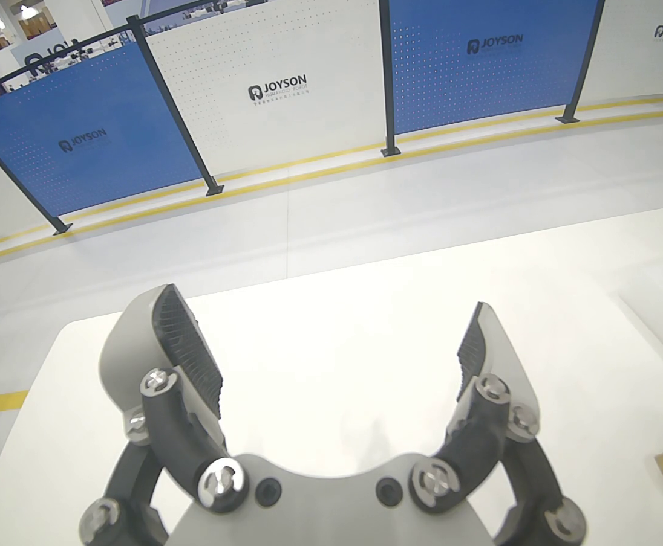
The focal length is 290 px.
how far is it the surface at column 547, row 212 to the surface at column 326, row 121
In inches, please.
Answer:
58.5 in
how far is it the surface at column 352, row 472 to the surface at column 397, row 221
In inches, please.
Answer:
58.7 in
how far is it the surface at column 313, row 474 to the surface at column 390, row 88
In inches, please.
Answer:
88.1 in
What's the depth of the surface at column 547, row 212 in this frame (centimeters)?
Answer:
147.8 cm
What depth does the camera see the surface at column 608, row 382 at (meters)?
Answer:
0.244 m
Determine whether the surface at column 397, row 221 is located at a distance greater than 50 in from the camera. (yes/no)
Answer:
yes
